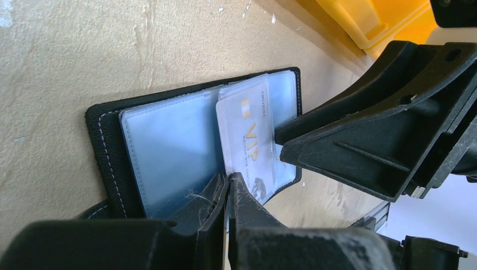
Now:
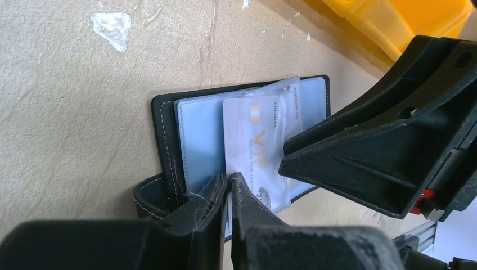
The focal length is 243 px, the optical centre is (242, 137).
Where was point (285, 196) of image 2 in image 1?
hidden
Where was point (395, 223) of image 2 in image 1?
[356, 208]
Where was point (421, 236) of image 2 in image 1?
[377, 216]
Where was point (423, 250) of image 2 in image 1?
[378, 228]
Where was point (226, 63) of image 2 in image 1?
[173, 48]
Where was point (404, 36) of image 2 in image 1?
[372, 22]
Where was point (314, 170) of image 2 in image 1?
moved
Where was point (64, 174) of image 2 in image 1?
out of view
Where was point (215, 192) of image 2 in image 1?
on the gripper
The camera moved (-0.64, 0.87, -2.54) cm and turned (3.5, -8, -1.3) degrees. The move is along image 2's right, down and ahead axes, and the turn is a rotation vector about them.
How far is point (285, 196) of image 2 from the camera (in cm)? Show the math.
In image 1: hidden, so can't triangulate
Depth ≈ 19.1 cm
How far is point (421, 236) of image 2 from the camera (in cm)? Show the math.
In image 1: (377, 216)
Lens distortion: small
Without the rotation = (377, 216) rotated by (-3.5, 8, 1.3) degrees = (427, 245)
Parallax in y = 245 − 236 = 9 px, too small to triangulate
Depth ≈ 55.2 cm
